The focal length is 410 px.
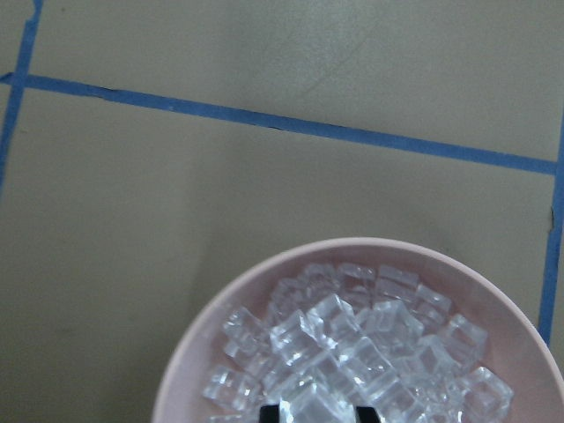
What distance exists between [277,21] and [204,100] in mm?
81

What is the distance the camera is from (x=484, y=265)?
294 millimetres

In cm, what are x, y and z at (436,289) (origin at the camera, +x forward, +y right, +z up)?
(23.8, 9.0, -4.6)

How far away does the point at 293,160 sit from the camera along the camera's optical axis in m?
0.30

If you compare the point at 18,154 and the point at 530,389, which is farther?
the point at 18,154

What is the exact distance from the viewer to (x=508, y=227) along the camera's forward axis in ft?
0.97

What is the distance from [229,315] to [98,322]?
115mm

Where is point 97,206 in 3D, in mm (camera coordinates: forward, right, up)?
(294, -134, 3)

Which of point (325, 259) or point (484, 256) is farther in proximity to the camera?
point (484, 256)

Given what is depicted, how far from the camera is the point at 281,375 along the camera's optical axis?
0.23 metres

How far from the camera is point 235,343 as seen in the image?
243 millimetres

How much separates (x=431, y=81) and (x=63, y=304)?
1.025 ft

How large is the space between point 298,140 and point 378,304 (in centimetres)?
13.0

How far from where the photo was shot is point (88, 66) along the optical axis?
30.1cm

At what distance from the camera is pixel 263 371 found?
238 mm

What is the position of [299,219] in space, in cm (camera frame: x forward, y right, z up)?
(29.5, 1.2, -0.7)

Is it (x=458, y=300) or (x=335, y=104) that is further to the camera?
(x=335, y=104)

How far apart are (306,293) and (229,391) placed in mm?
74

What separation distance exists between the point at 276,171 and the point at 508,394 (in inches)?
7.83

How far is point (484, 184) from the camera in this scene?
29.7 cm

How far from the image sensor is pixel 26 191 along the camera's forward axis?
0.967 ft
